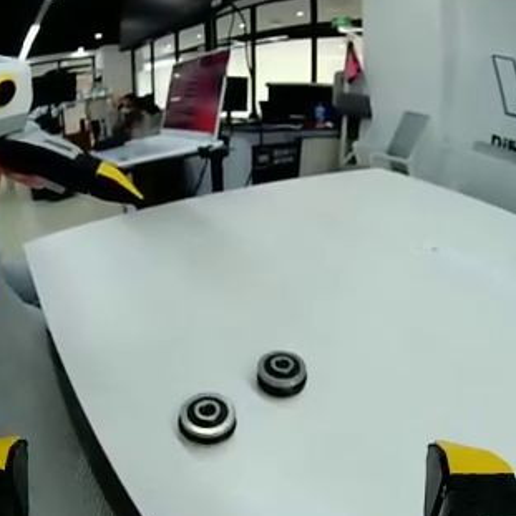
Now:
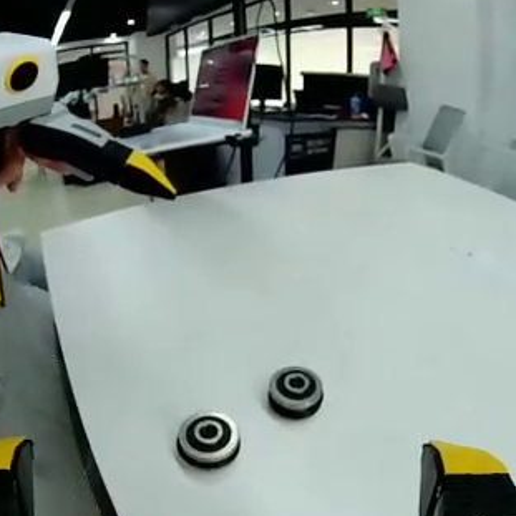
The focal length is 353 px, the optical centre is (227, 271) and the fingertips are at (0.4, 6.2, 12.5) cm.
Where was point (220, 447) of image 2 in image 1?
[219, 424]
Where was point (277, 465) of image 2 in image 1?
[271, 439]
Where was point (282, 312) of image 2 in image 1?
[263, 306]
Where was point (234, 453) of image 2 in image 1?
[231, 429]
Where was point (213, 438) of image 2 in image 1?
[211, 416]
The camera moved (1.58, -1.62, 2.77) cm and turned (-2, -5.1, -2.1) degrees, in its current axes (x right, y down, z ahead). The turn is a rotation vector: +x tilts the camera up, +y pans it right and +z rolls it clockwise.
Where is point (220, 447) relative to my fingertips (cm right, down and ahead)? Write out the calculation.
In image 1: (219, 424)
Lens distortion: too large to triangulate
Depth ≈ 21.2 cm
Right of the camera ≈ -0.4 cm
Down from the camera ≈ 11.6 cm
From the fingertips = (right, down, depth) − fingertips = (-0.4, 11.6, 21.2) − (0.4, 6.2, 12.5) = (-0.8, 5.4, 8.7) cm
If I closed now, would that point be between the fingertips? no
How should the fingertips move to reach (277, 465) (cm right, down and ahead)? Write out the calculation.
In image 1: (271, 439)
Lens distortion: too large to triangulate
Depth ≈ 21.7 cm
Right of the camera ≈ 3.5 cm
Down from the camera ≈ 13.5 cm
From the fingertips = (right, down, depth) − fingertips = (3.5, 13.5, 21.7) − (0.4, 6.2, 12.5) = (3.1, 7.3, 9.2) cm
If I closed now, would that point be between the fingertips? no
